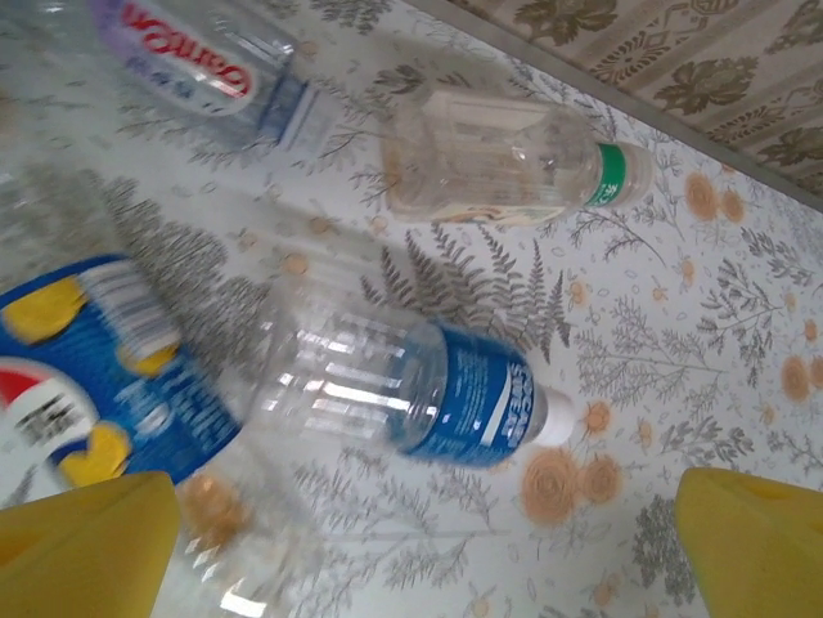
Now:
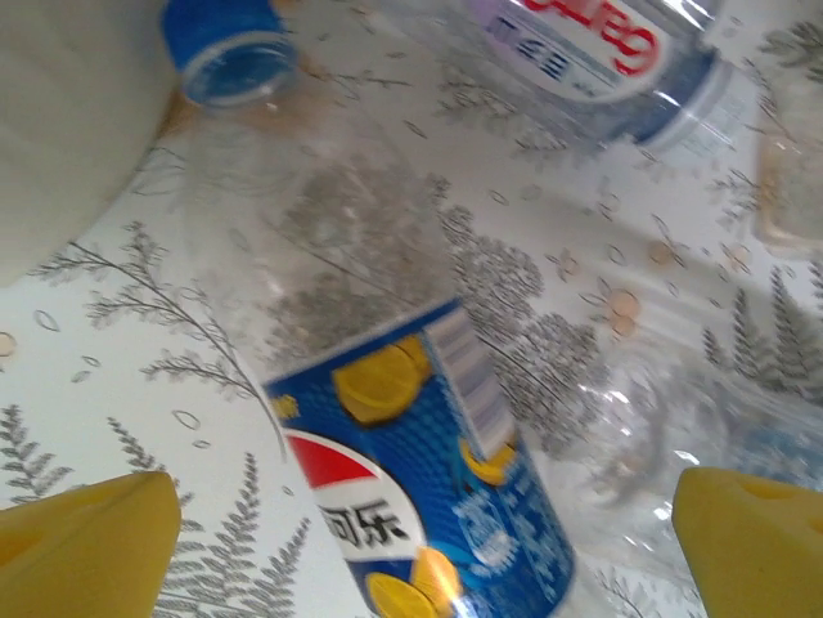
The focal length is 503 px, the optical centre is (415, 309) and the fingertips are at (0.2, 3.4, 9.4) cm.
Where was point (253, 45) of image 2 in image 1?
out of view
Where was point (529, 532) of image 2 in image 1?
[185, 410]
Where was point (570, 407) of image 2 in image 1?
[255, 343]
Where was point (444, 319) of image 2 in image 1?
[107, 266]
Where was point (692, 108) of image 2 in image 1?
[295, 118]
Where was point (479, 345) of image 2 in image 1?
[144, 286]
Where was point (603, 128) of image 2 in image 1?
[237, 132]
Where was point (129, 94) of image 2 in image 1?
out of view
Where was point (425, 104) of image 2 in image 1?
[106, 122]
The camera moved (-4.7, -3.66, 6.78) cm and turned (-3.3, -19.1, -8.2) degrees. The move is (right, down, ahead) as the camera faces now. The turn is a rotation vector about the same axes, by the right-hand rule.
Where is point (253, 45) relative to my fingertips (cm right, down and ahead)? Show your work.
Same point in image 1: out of view, so can't triangulate
Depth ≈ 12.6 cm
Right of the camera = (x - centre x) · depth / focal length = (253 - 415) · 12.6 / 503 = -4.1 cm
Down from the camera = (y - centre y) · depth / focal length = (45 - 309) · 12.6 / 503 = -6.6 cm
Offset = (right, down, depth) - fingertips = (-4.1, -6.6, 12.6) - (0.2, 3.4, 9.4) = (-4.3, -10.0, 3.2) cm
Is that point where the fingertips would close? no
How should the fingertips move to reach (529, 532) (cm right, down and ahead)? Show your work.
Same point in image 1: (185, 410)
Lens distortion: small
Without the rotation = (185, 410) rotated by (3.3, 19.1, 8.2) degrees = (359, 353)
Parallax in y = 353 - 532 = -179 px
Pixels from centre = 353 - 309 = 44 px
Depth = (focal length · move down - pixels from centre · move ahead) / parallax = (503 · (-3.66) - 44 · 6.78) / (-179) = (-1840.98 - 298.32) / (-179) = -2139.3 / (-179) = 12.0 cm
Right of the camera = (x - centre x) · depth / focal length = (529 - 415) · 12.0 / 503 = 2.7 cm
Down from the camera = (y - centre y) · depth / focal length = (532 - 309) · 12.0 / 503 = 5.3 cm
Offset = (right, down, depth) - fingertips = (2.7, 5.3, 12.0) - (0.2, 3.4, 9.4) = (2.5, 1.9, 2.6) cm
Is that point where the fingertips would close? no
